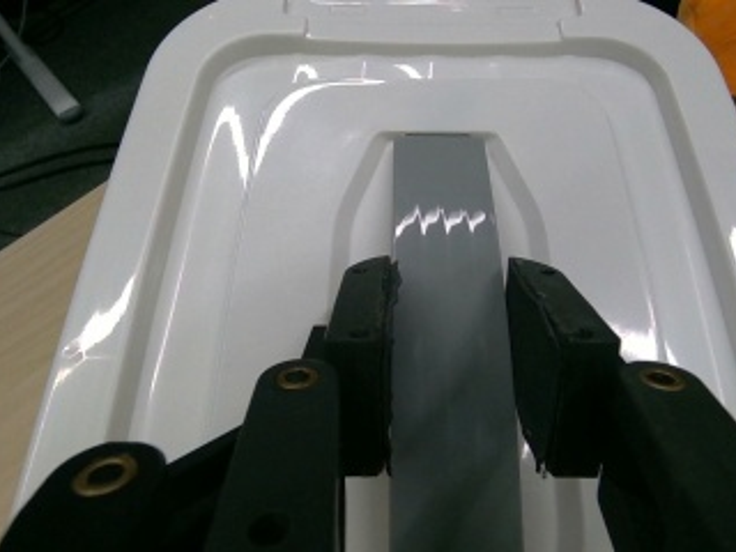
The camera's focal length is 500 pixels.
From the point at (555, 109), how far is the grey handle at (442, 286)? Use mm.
106 mm
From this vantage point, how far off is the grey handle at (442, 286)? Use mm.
116 mm
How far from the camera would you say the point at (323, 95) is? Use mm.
192 mm
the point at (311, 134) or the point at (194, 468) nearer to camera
the point at (194, 468)
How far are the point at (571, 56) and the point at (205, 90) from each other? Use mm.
143 mm
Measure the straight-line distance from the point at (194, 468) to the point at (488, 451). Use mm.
52 mm
